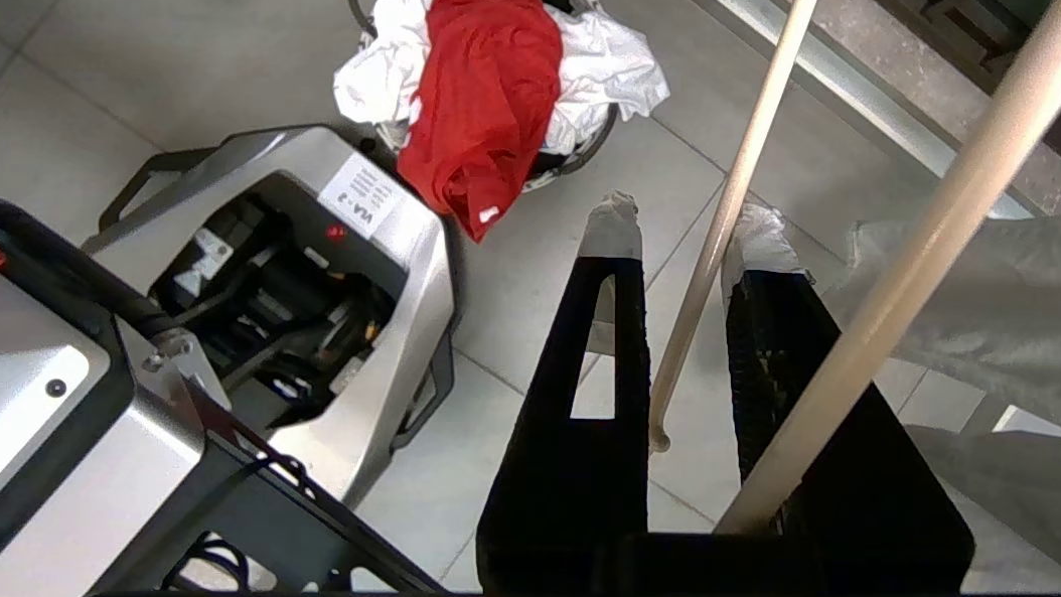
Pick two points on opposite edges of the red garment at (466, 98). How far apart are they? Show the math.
True span ≈ 19.4 cm
Edge pixels: (419, 89), (549, 115)
Span in the image = √((549 - 419)² + (115 - 89)²) = 133 px
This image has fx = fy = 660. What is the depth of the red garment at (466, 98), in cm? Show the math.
Distance from the camera = focal length × true span / span in the image = 660 × 19.4 / 133 = 96.3 cm
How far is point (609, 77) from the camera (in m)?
0.986
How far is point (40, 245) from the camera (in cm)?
46.4
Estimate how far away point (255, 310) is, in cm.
110.6
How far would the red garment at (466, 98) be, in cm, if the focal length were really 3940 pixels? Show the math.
Distance from the camera = focal length × true span / span in the image = 3940 × 19.4 / 133 = 574.7 cm
